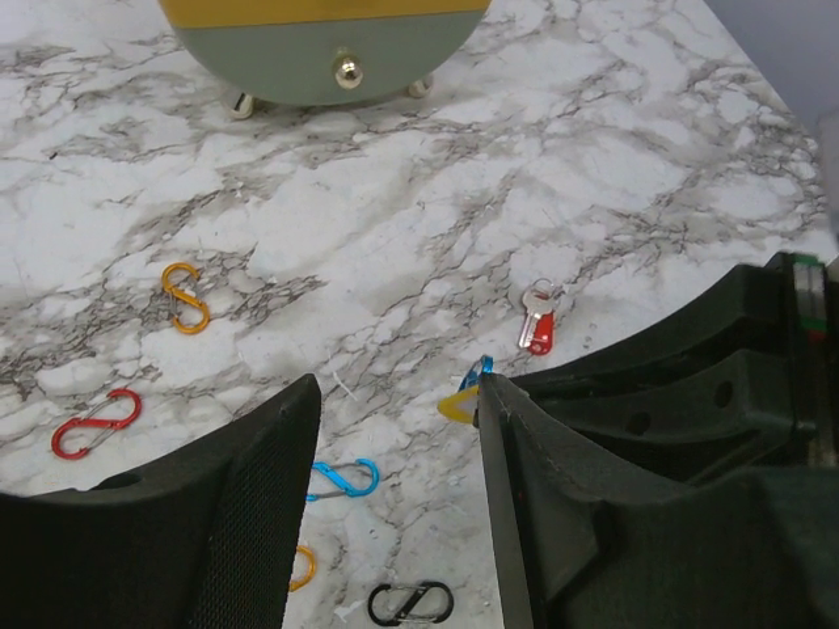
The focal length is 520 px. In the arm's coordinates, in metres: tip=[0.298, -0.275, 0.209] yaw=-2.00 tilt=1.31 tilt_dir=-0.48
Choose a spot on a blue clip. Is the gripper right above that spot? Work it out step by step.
Blue clip: pixel (369, 465)
Going straight down, the gripper lands at: (348, 477)
Gap right in the picture ≈ 0.012 m
Gap up in the picture ≈ 0.007 m
Picture right, in the arm's axes = (cos(yaw), sin(yaw)) = (cos(-2.00), sin(-2.00)) = (-0.416, -0.909)
Picture up, in the arm's axes = (-sin(yaw), cos(yaw)) = (0.909, -0.416)
Move = gap right × picture right + gap up × picture up = 0.012 × (-0.416, -0.909) + 0.007 × (0.909, -0.416) = (0.001, -0.014) m
Goal = tip + move = (0.298, -0.275) + (0.001, -0.014) = (0.299, -0.289) m
Distance to move = √(0.001² + (-0.014)²) = 0.014 m
Lined up (within 0.02 m)? 0.014 < 0.02, so yes
